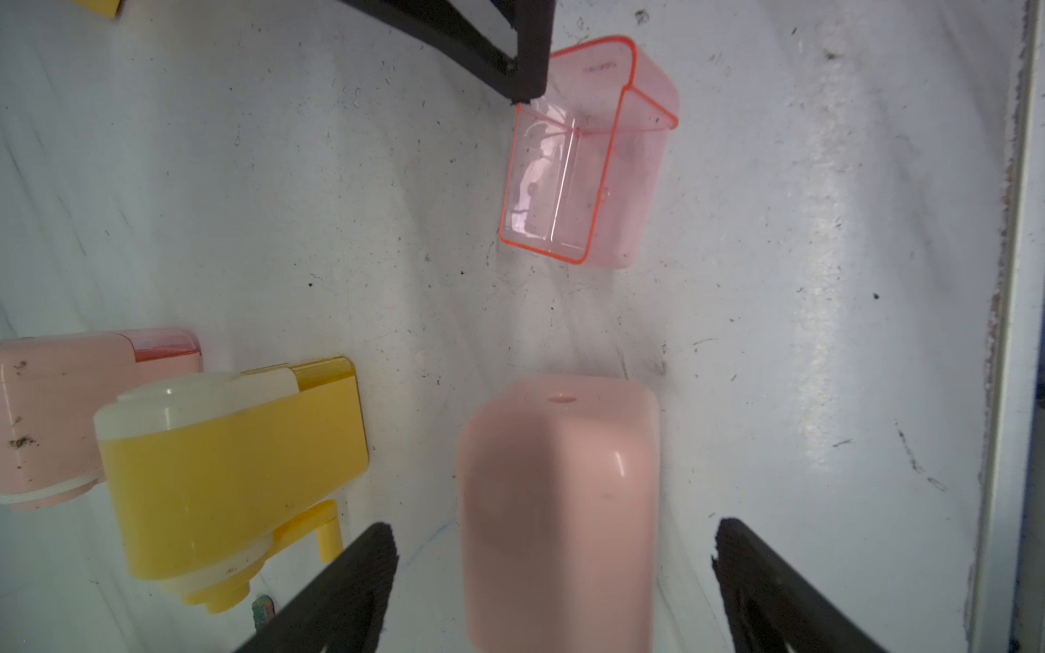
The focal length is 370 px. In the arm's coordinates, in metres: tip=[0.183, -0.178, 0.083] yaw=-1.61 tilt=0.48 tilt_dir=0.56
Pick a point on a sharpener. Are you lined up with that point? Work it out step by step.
Sharpener: at (557, 480)
Where the gripper would land: (535, 533)
Offset right in the picture: about 0.007 m
Offset up in the picture: about 0.017 m
Picture right, in the arm's axes = (cos(yaw), sin(yaw)) = (cos(-1.61), sin(-1.61)) = (-0.039, -0.999)
Picture up, in the arm's axes = (-sin(yaw), cos(yaw)) = (0.999, -0.039)
Move = offset right * picture right + offset up * picture up = 0.007 * (-0.039, -0.999) + 0.017 * (0.999, -0.039) = (0.017, -0.008) m
New position = tip + move = (0.183, -0.178) + (0.017, -0.008) = (0.200, -0.186) m
Length of the move = sqrt(0.017^2 + (-0.008)^2) = 0.019 m
Lined up (within 0.02 m)? 0.019 < 0.02, so yes
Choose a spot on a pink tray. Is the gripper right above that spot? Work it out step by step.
Pink tray: at (571, 186)
Where the gripper would land: (535, 533)
Offset right in the picture: about -0.004 m
Offset up in the picture: about 0.101 m
Picture right, in the arm's axes = (cos(yaw), sin(yaw)) = (cos(-1.61), sin(-1.61)) = (-0.039, -0.999)
Picture up, in the arm's axes = (-sin(yaw), cos(yaw)) = (0.999, -0.039)
Move = offset right * picture right + offset up * picture up = -0.004 * (-0.039, -0.999) + 0.101 * (0.999, -0.039) = (0.101, 0.000) m
New position = tip + move = (0.183, -0.178) + (0.101, 0.000) = (0.284, -0.178) m
Length of the move = sqrt(0.101^2 + 0.000^2) = 0.101 m
Lined up (within 0.02 m)? 0.101 >= 0.02, so no
